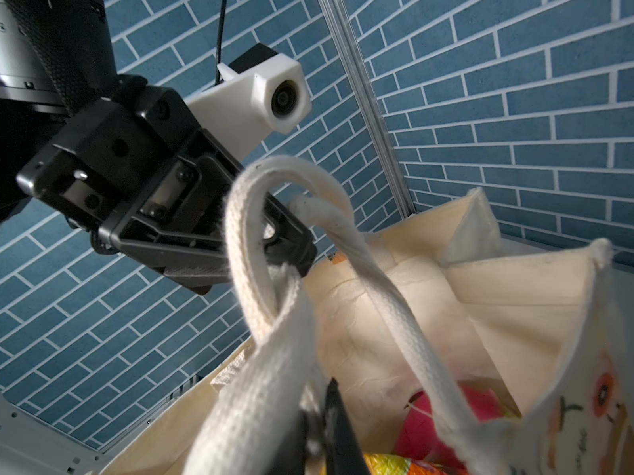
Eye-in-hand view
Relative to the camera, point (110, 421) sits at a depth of 24.3 in.
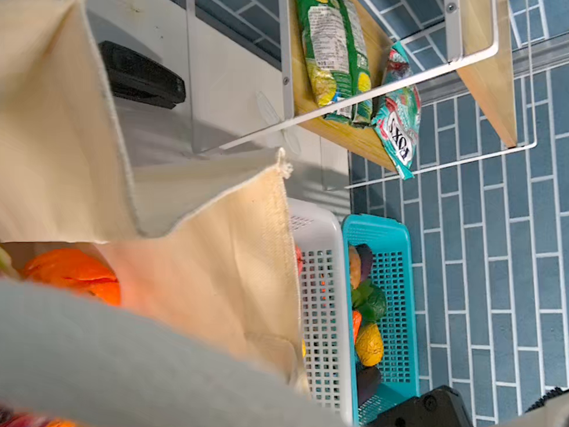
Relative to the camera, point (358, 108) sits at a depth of 19.0 in.
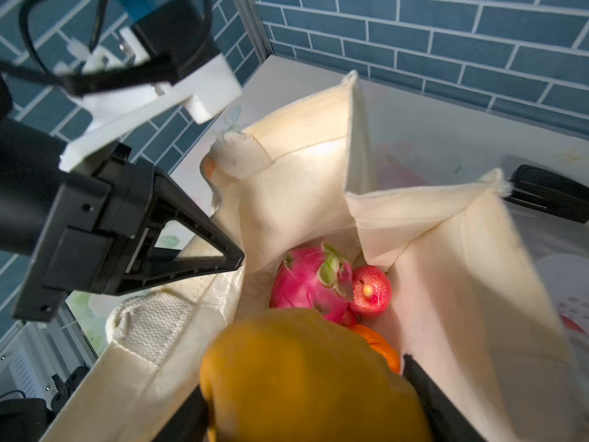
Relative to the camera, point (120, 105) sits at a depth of 5.0 in.
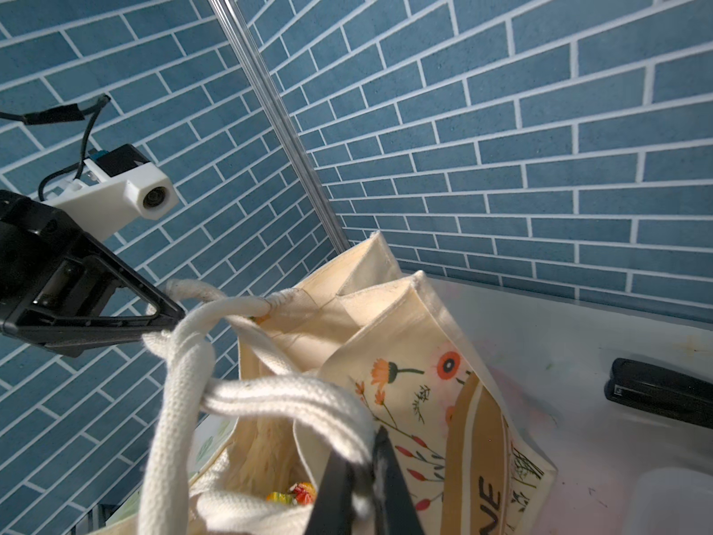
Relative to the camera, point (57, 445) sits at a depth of 20.2 in.
